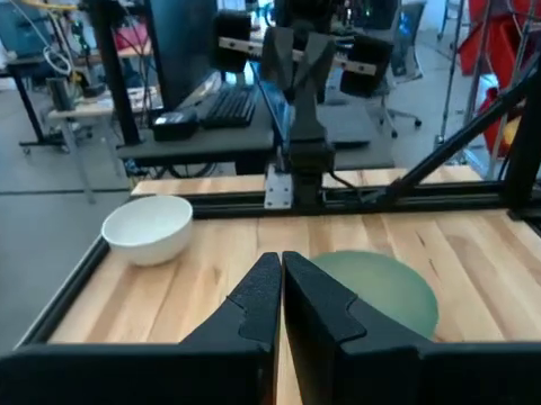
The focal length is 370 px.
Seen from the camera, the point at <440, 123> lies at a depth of 347.5 centimetres.
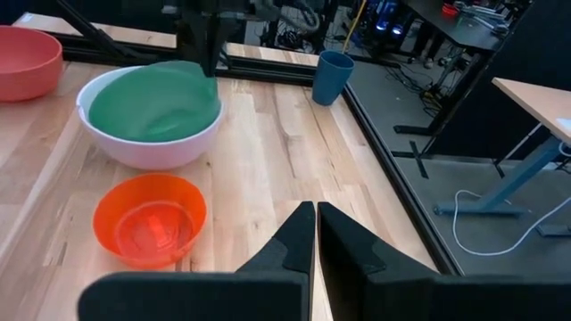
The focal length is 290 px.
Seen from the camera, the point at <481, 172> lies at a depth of 241.6 centimetres.
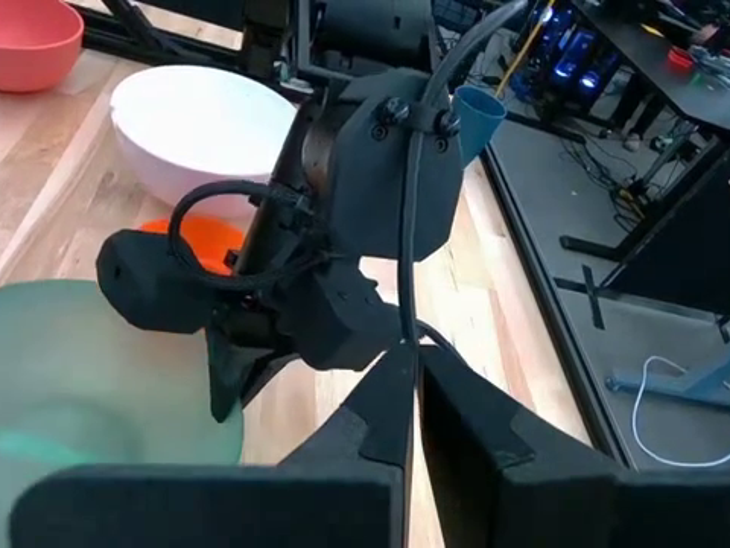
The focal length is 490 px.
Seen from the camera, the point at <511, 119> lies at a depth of 363.6 centimetres.
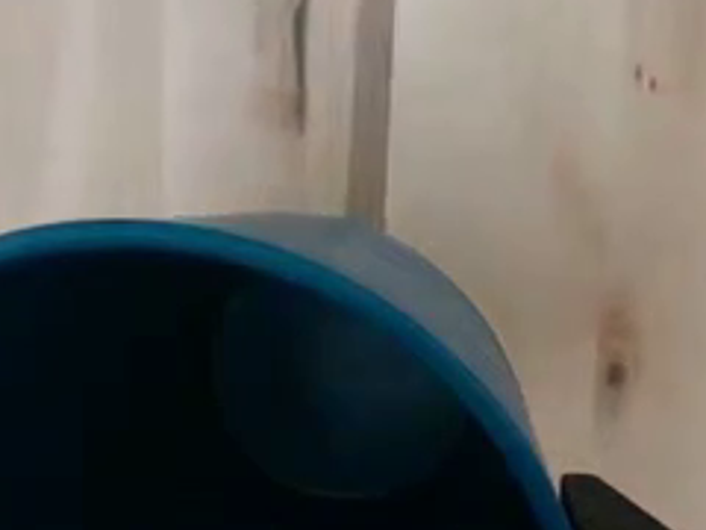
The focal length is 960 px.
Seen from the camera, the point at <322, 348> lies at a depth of 17.8 centimetres.
